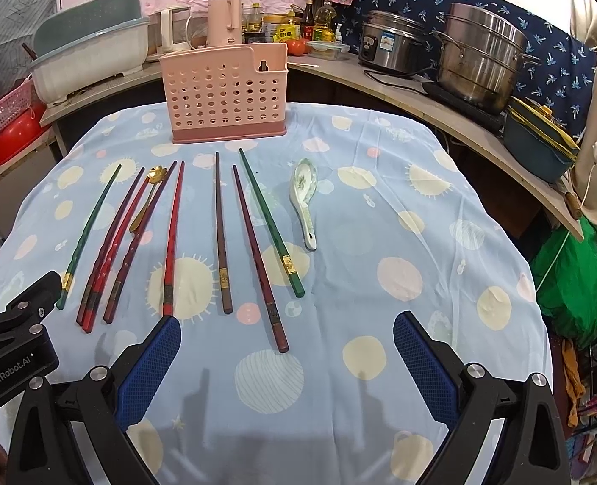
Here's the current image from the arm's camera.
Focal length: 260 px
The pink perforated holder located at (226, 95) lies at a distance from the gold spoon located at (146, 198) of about 7 inches.
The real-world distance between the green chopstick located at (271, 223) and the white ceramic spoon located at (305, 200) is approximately 2 inches.
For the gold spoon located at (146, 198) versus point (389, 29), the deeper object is point (389, 29).
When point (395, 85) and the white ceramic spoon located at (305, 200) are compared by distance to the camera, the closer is the white ceramic spoon located at (305, 200).
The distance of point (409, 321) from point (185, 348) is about 6 inches.
